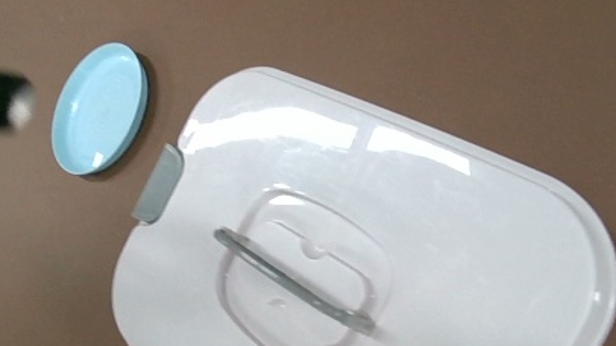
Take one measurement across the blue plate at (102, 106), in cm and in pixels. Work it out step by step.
Real span ~ 18.2 cm
Edge pixels: (69, 172), (130, 50)
Span in the image = sqrt((130 - 69)**2 + (172 - 50)**2) = 136 px
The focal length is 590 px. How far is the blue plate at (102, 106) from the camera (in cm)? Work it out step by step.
Depth = focal length * real span / span in the image = 590 * 18.2 / 136 = 79.0 cm
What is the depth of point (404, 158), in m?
0.347
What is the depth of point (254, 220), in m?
0.401
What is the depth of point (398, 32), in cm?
55.9
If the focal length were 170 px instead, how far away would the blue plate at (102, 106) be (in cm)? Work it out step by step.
Depth = focal length * real span / span in the image = 170 * 18.2 / 136 = 22.8 cm
